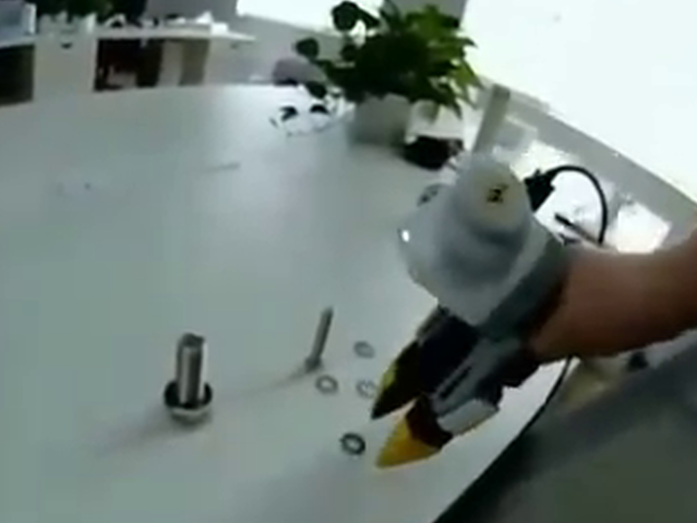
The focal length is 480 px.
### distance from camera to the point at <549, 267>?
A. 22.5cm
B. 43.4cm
A

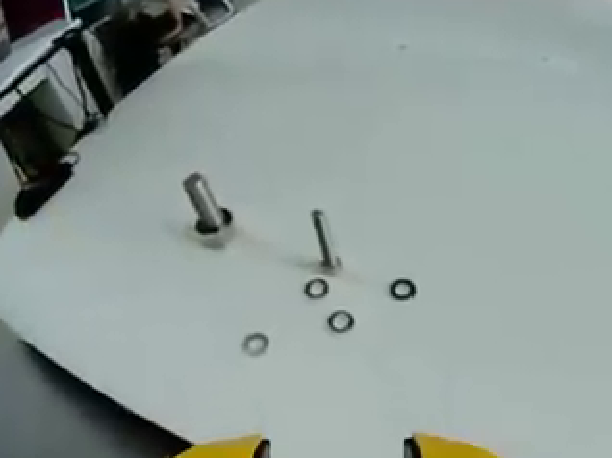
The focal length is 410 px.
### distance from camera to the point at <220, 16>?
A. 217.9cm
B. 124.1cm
A

